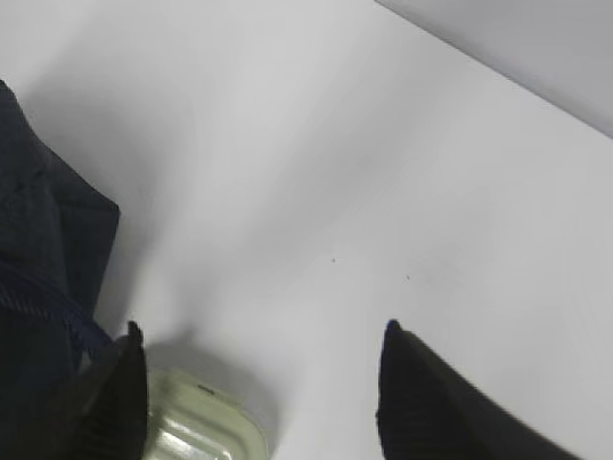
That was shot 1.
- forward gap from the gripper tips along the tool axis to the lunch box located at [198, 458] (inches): 4.7
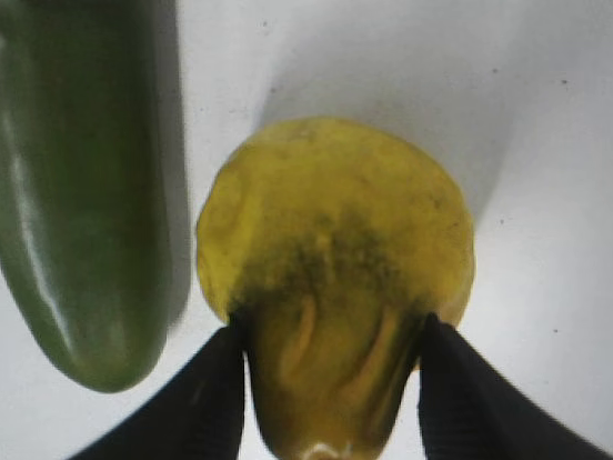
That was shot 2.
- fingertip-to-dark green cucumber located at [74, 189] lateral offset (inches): left 2.6
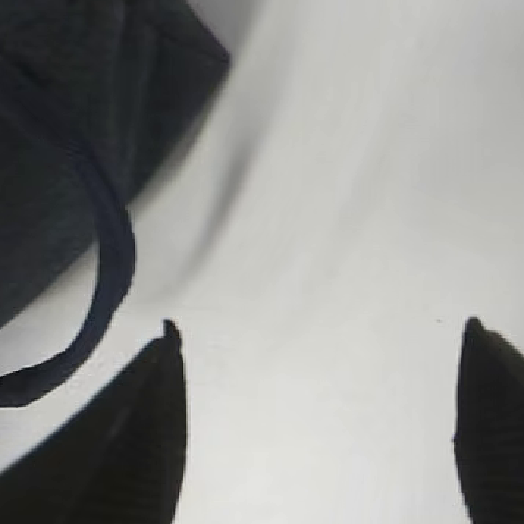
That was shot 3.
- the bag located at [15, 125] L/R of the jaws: left
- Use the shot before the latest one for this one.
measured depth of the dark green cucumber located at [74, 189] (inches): 5.6
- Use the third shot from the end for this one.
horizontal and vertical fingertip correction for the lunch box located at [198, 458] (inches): left 1.2; down 5.5
